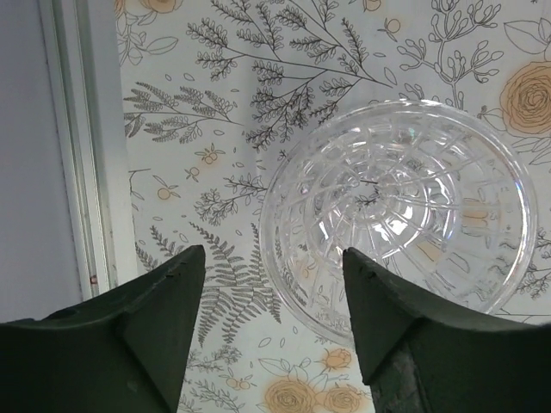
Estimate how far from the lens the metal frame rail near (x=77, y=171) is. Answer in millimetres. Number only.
249
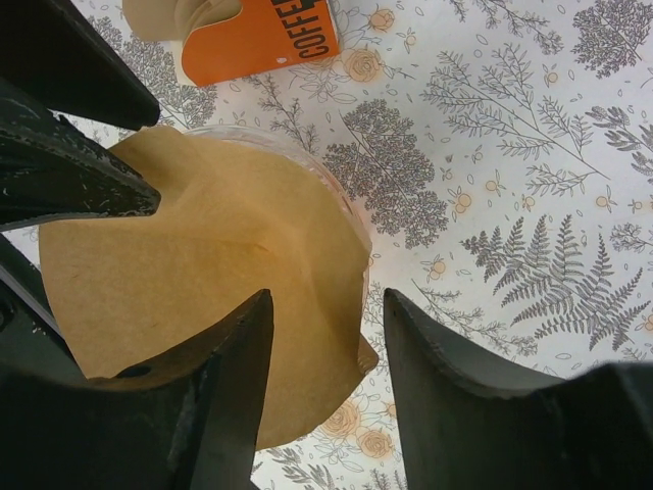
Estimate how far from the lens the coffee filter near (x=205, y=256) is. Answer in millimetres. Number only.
174
